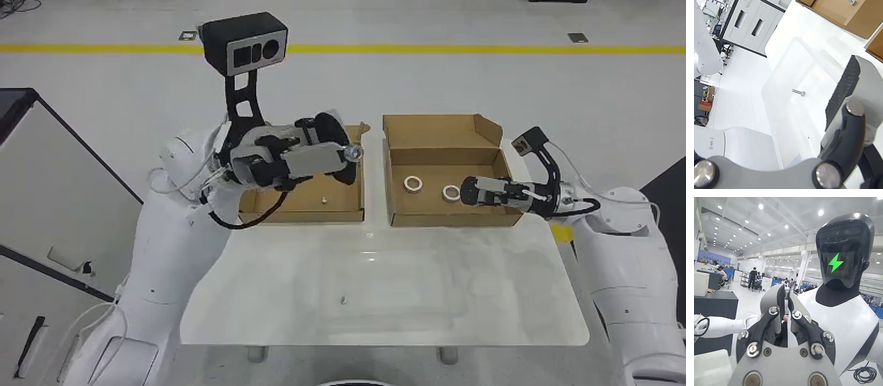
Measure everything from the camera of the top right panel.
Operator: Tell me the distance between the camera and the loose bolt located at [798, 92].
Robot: That's 18.7in.
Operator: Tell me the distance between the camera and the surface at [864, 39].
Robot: That's 14.2in.
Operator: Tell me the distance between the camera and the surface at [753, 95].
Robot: That's 107.4in.
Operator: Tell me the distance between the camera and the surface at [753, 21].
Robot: That's 42.6in.
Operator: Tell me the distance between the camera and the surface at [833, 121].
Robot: That's 3.5in.
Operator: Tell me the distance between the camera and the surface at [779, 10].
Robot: That's 42.2in.
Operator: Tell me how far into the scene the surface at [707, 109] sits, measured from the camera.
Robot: It's 182.5in away.
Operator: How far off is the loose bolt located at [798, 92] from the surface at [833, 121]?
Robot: 15.3in
